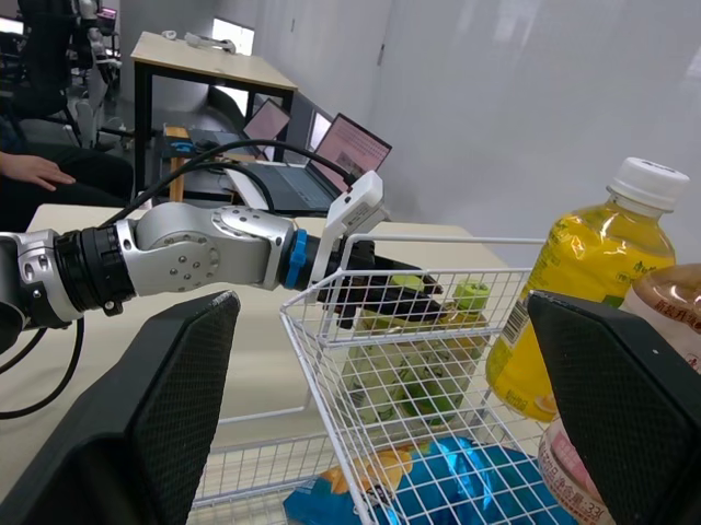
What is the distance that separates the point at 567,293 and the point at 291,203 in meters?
0.91

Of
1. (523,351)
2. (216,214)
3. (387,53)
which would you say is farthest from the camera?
(387,53)

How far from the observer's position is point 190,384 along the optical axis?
0.238 feet

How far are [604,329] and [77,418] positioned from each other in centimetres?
8.4

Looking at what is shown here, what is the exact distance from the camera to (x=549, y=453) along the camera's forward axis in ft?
0.69

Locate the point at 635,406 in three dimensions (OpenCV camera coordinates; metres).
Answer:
(0.045, 0.022, 0.067)

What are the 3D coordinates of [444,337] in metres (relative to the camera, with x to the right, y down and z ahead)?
(0.065, 0.053, 0.309)

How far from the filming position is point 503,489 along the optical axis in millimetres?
247

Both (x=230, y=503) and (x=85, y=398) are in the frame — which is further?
(x=230, y=503)

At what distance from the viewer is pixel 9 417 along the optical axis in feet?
1.06

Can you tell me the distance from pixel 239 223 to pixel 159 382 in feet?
0.89

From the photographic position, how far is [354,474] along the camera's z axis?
6.55 inches

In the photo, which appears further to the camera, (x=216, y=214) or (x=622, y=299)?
(x=216, y=214)

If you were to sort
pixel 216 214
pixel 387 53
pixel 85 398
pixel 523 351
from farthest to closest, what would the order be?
pixel 387 53 → pixel 216 214 → pixel 523 351 → pixel 85 398

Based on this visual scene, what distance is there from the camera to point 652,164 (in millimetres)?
198

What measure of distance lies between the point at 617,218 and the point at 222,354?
19.4 cm

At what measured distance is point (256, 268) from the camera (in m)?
0.33

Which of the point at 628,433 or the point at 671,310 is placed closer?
the point at 628,433

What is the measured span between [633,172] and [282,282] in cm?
24.6

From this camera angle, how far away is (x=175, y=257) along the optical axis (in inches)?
11.79

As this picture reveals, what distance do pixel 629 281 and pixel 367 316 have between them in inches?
7.14

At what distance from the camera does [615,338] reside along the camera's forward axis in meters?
0.07

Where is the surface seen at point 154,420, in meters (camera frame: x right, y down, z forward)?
(-0.029, 0.023, 0.061)
